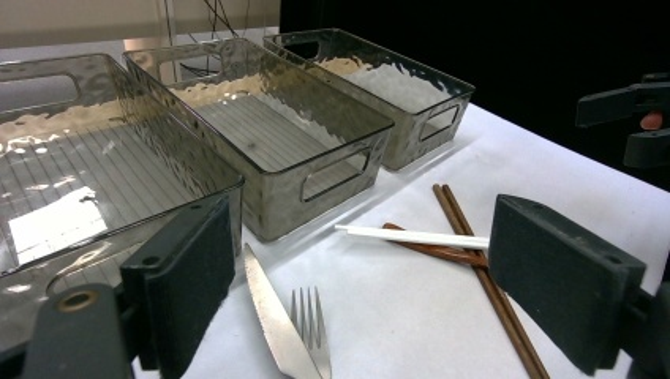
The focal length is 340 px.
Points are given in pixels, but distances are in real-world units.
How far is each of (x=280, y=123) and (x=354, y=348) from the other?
0.294m

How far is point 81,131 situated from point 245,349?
0.305 m

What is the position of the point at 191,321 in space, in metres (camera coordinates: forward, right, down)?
(0.073, -0.030, 0.028)

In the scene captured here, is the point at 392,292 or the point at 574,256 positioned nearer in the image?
the point at 574,256

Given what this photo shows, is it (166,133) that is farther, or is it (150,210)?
(166,133)

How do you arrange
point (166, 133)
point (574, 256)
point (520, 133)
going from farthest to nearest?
1. point (520, 133)
2. point (166, 133)
3. point (574, 256)

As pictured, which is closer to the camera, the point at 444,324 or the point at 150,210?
the point at 444,324

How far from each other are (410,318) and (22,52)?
0.608 m

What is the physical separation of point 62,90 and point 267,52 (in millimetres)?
228

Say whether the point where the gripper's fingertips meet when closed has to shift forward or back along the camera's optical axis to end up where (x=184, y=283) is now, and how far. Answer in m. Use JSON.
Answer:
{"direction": "back", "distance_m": 0.044}

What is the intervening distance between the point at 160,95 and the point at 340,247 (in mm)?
220

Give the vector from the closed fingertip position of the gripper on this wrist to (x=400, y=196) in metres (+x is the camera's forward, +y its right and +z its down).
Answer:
(0.256, 0.061, 0.000)

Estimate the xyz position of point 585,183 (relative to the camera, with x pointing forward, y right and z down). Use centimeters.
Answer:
(45.6, 33.6, -0.8)

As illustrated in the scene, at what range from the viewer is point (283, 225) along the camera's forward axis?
0.290 meters

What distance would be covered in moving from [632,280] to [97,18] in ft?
3.554

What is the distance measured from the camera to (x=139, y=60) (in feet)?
1.235

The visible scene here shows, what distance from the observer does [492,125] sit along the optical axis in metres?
0.544

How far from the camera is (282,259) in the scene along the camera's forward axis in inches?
11.06

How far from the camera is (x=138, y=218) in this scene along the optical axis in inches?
11.28

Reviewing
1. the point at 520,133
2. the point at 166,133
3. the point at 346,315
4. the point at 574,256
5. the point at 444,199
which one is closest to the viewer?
the point at 574,256

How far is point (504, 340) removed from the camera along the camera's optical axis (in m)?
0.256

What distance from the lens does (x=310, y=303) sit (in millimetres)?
250

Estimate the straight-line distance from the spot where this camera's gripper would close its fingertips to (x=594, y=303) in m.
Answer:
0.065

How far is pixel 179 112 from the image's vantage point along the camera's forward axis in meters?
0.308

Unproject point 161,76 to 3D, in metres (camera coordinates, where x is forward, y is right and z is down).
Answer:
(0.405, -0.205, -0.135)

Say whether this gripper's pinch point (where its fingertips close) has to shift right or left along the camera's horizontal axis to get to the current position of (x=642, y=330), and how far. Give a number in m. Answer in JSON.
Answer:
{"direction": "right", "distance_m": 0.043}

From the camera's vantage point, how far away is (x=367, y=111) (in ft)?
1.152
